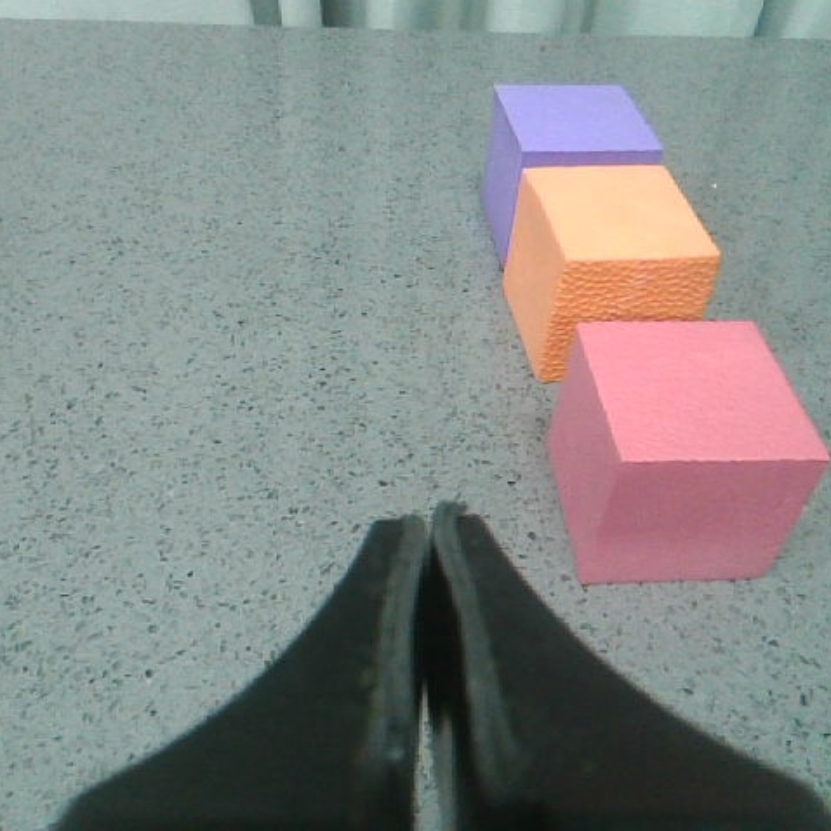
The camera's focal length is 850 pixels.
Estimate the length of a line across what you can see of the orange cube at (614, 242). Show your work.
Actual size ~ 8.3 cm
Opposite edges: (504, 290), (692, 209)
Apparent size = sqrt((692 - 504)**2 + (290 - 209)**2) = 205 px
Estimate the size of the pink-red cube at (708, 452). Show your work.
Actual size ~ 9.0 cm
Opposite edges: (550, 452), (828, 452)
Apparent size = 828 - 550 = 278 px
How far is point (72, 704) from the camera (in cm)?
23.1
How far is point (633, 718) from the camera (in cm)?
7.0
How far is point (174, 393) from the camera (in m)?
0.317
